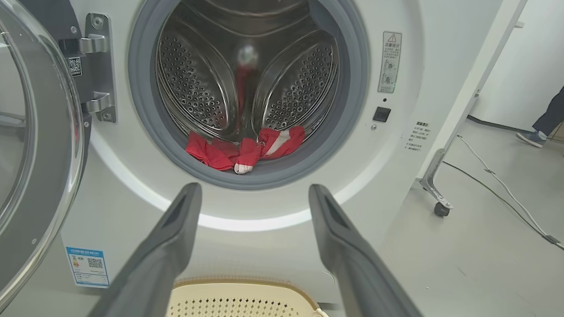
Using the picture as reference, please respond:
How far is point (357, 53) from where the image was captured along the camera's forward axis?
0.345 metres

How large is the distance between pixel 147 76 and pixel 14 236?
21.9 centimetres

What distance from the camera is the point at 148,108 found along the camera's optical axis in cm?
34.9

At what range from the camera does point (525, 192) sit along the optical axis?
1.515m

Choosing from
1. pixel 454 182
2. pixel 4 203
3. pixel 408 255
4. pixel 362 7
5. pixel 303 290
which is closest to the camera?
pixel 4 203

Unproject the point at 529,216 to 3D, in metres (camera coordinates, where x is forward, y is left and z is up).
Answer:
(1.282, -1.119, -0.263)

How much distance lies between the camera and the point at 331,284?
564mm

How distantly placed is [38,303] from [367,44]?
71.0 centimetres

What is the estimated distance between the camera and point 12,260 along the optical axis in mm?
191

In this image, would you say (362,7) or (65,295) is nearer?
(362,7)

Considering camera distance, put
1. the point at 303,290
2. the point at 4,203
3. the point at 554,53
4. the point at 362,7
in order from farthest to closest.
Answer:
the point at 554,53
the point at 303,290
the point at 362,7
the point at 4,203

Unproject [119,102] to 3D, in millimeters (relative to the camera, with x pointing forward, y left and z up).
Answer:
(340, 218, 75)

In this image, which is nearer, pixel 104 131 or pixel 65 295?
pixel 104 131

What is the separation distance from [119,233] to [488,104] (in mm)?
3300

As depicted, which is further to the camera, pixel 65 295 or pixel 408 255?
pixel 408 255

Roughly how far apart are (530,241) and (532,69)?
2.270 m

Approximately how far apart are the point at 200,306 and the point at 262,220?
0.181 metres

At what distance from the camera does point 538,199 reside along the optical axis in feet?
4.811

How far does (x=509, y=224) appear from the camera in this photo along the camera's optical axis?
117.7 cm

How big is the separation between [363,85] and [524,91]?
10.486ft

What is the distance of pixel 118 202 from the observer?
39.6cm

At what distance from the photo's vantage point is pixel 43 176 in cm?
22.0

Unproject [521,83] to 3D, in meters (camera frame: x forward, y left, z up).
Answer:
(2.603, -2.246, 0.708)
